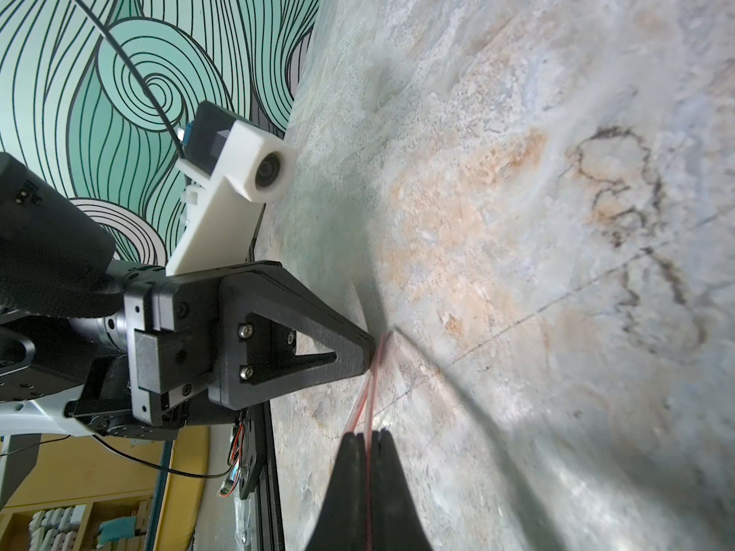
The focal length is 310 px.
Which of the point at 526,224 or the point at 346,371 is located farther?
the point at 346,371

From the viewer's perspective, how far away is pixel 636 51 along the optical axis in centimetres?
7.8

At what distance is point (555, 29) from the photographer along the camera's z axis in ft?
0.321

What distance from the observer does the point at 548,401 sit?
84 millimetres

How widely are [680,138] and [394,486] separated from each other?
9.6 cm

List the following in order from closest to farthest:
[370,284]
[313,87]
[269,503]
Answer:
[370,284] < [269,503] < [313,87]

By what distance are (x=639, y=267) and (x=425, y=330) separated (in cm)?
7.3

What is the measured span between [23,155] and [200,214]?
55.4 cm

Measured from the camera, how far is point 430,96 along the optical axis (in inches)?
6.08

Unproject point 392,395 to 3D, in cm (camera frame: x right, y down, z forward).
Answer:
(1.1, 5.1, 14.3)

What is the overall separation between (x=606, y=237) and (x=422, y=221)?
7.6 cm

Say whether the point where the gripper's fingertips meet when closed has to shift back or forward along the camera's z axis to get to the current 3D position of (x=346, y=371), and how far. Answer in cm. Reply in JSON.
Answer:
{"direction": "forward", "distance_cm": 6.1}

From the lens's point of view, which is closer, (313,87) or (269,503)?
(269,503)

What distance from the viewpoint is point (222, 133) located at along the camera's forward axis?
0.148 m

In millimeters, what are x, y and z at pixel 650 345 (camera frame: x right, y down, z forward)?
(61, 14, 67)

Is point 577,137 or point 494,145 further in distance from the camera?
point 494,145

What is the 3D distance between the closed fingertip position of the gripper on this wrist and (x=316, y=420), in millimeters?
131

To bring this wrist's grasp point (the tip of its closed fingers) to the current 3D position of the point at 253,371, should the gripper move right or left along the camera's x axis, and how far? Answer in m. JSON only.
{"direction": "left", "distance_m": 0.060}

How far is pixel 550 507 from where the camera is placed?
80 mm

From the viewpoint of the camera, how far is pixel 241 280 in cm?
15.2

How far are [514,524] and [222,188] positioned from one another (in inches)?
6.29

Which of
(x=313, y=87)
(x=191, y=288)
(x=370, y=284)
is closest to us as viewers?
(x=191, y=288)

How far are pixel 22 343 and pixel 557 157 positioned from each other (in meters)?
0.287

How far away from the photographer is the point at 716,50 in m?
0.065

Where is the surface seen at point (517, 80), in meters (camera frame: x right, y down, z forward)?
(0.052, -0.064, 0.108)

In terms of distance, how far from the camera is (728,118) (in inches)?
2.43

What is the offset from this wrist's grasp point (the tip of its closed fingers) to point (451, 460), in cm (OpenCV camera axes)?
(3.0, 1.0, 1.2)
